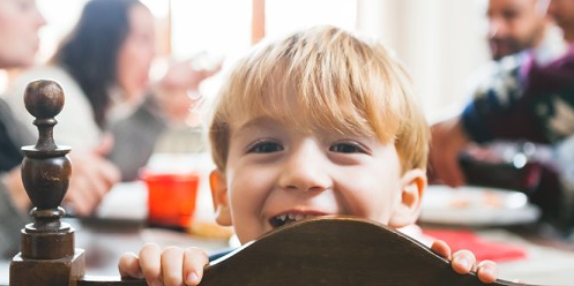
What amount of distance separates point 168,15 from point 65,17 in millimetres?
476

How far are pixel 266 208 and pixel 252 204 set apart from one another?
0.02m

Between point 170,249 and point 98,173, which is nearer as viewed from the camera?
point 170,249

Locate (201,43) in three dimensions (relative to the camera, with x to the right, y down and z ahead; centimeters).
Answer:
(-39, -46, 361)

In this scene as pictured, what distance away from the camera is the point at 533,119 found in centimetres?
139

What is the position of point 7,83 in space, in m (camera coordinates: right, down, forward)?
(-1.09, -0.23, 3.13)

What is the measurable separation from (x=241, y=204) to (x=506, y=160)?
1331 millimetres

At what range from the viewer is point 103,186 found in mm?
1507

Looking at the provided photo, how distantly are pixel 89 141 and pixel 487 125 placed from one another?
4.57 ft

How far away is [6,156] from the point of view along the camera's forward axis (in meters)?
1.72

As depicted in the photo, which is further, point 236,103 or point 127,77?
point 127,77

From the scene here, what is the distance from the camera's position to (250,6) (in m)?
3.63

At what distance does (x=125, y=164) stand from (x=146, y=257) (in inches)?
71.1

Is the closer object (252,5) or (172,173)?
(172,173)

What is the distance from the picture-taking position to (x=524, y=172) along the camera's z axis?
6.48ft

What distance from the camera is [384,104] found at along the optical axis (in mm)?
846

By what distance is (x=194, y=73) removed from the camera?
2.59 metres

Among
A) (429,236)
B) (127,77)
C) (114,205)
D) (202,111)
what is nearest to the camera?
(202,111)

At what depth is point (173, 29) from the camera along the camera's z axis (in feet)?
11.9

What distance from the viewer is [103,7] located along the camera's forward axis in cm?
261

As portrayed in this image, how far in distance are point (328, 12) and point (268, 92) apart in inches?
110

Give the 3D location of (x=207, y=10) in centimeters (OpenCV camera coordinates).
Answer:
(-36, -60, 357)

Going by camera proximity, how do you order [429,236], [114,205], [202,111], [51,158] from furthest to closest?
[114,205] → [429,236] → [202,111] → [51,158]
